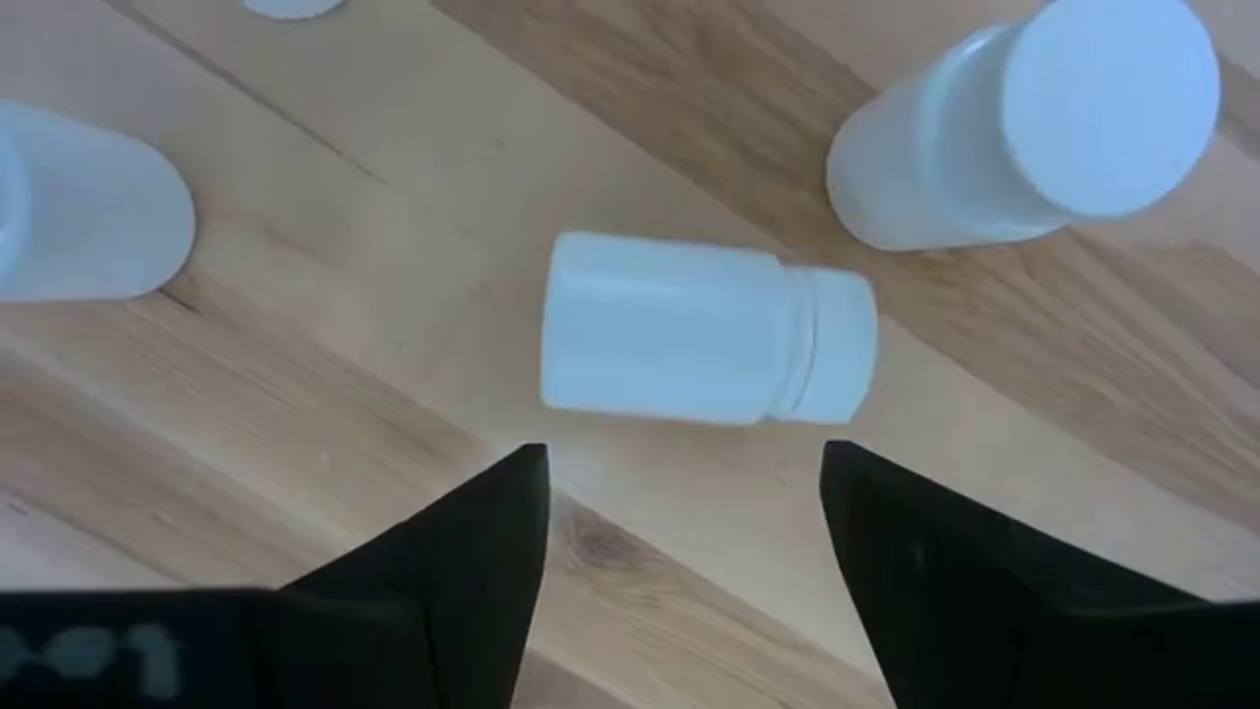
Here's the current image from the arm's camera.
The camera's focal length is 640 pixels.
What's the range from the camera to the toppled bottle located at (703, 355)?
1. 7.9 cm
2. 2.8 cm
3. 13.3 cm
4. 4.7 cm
3.
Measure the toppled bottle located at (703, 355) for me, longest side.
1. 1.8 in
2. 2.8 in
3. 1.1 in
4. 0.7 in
2.
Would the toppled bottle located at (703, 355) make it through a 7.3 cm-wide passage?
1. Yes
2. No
1.
